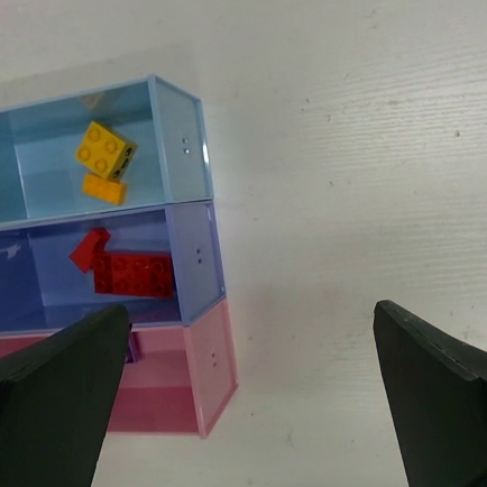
<question>The pink tray at 177,391 is where the small red lego at 98,237 has to end up. Which way does it move, left or right?
[A] right
[B] left</question>
<answer>[A] right</answer>
<question>Which 3D move takes the small red lego at 98,237 to the yellow brick at 104,150, stated as camera left/right, up/down and forward/back distances?
[A] right 0.011 m, down 0.062 m, back 0.017 m
[B] right 0.011 m, up 0.062 m, back 0.017 m</question>
<answer>[B] right 0.011 m, up 0.062 m, back 0.017 m</answer>
<question>Determine whether the pink tray at 177,391 is down or up from the yellow brick at 104,150 in the image.
[A] down
[B] up</question>
<answer>[A] down</answer>
<question>Is the yellow brick at 104,150 wider than a width of 0.083 m?
[A] Yes
[B] No</question>
<answer>[B] No</answer>
